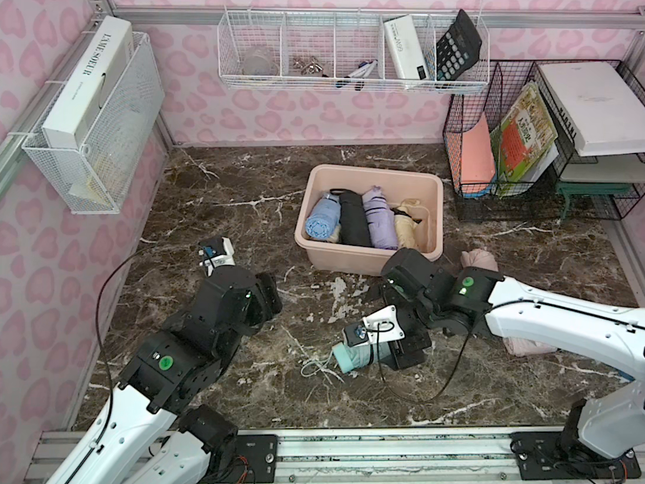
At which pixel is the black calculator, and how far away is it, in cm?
(460, 46), 93.1 cm
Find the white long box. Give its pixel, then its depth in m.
(74, 118), 0.673 m
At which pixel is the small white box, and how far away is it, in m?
(407, 43), 0.932 m
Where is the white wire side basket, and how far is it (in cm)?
(95, 177), 74.4 cm
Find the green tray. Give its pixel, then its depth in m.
(580, 176), 0.939 m
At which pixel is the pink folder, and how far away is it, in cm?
(475, 153), 115.5 cm
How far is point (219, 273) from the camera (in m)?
0.555
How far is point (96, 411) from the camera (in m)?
0.806
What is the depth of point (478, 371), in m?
0.841
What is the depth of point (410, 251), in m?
0.631
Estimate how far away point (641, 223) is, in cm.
107.2
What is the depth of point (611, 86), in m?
1.016
